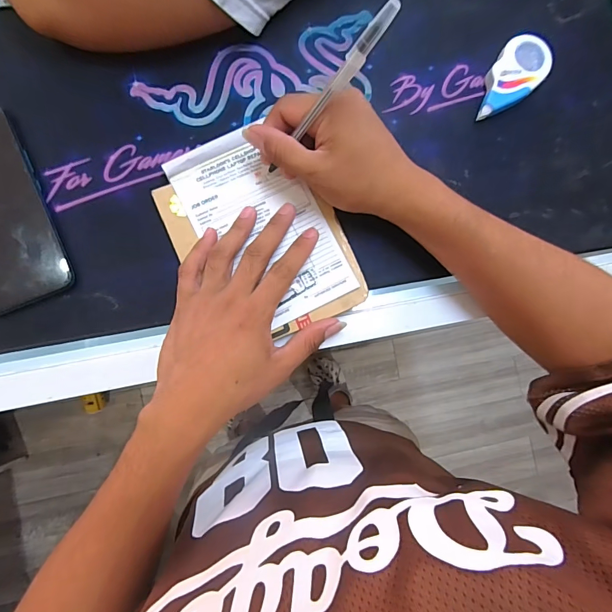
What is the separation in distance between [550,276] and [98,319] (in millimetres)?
360

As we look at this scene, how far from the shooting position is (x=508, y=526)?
208mm

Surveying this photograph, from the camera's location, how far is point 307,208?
0.342m

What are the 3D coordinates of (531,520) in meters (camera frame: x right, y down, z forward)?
(0.130, 0.124, 0.214)

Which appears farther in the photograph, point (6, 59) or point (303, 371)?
point (303, 371)

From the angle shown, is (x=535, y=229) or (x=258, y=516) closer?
(x=258, y=516)

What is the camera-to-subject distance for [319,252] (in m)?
0.337

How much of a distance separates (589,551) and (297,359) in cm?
21.2

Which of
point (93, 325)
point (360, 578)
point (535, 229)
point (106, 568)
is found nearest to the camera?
point (360, 578)

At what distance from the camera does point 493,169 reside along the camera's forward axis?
0.364 m

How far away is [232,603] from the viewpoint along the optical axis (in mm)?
197

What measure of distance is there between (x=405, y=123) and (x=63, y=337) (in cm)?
35.4

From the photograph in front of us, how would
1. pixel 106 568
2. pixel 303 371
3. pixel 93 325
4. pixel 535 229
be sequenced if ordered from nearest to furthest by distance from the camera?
1. pixel 106 568
2. pixel 93 325
3. pixel 535 229
4. pixel 303 371

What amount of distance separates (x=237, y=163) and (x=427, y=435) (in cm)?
134.3

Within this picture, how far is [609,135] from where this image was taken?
0.370 m

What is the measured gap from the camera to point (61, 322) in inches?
12.76

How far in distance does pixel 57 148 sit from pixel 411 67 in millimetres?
323

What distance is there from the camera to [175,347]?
304 millimetres

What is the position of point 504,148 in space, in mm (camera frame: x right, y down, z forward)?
(187, -148, 364)

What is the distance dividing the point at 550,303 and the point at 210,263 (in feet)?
0.841

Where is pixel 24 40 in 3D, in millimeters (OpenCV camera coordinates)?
(-236, -223, 339)

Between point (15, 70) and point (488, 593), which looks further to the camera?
point (15, 70)

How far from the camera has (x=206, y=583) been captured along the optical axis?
21.9cm
